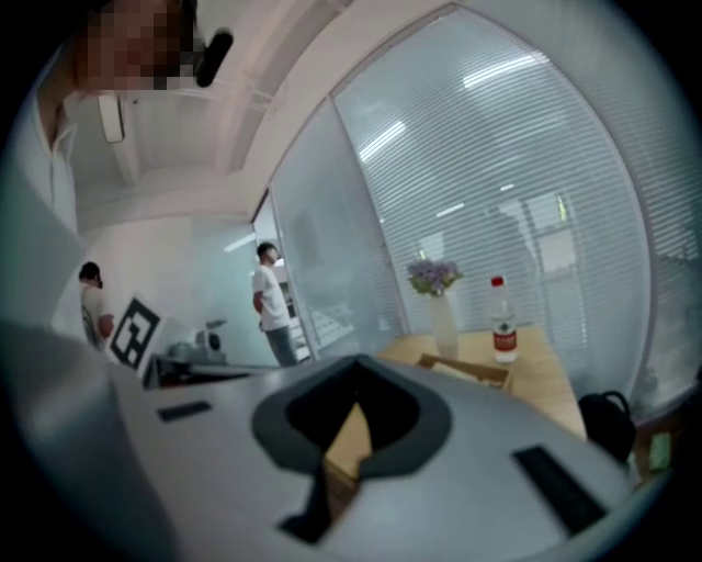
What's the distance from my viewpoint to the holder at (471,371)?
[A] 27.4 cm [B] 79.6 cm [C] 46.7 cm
[A]
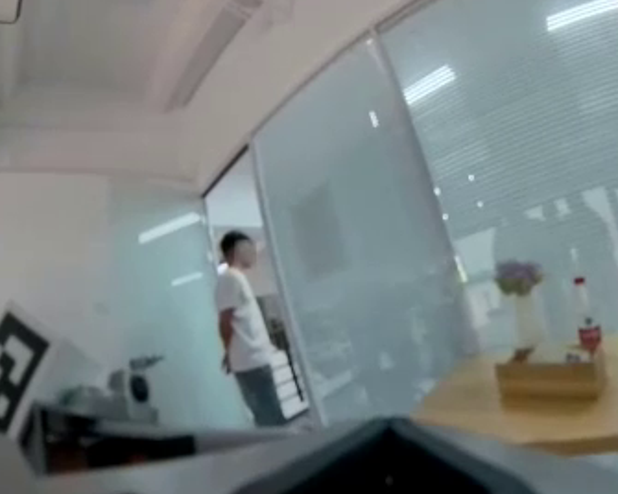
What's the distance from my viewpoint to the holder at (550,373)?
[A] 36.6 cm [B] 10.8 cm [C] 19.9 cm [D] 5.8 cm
[A]
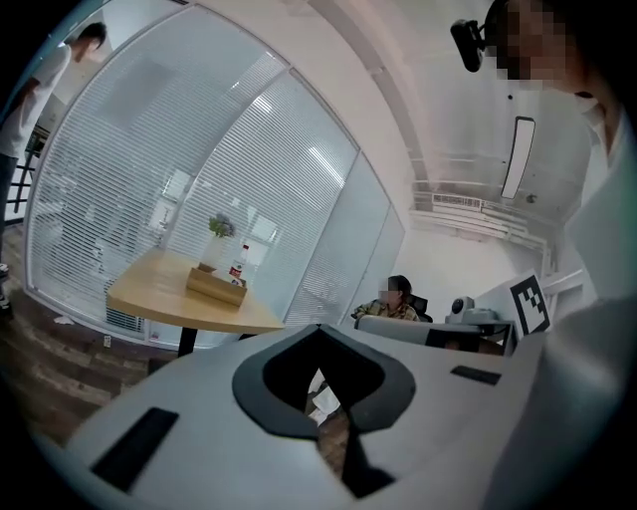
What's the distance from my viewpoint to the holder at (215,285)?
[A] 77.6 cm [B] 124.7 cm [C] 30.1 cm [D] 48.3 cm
[D]
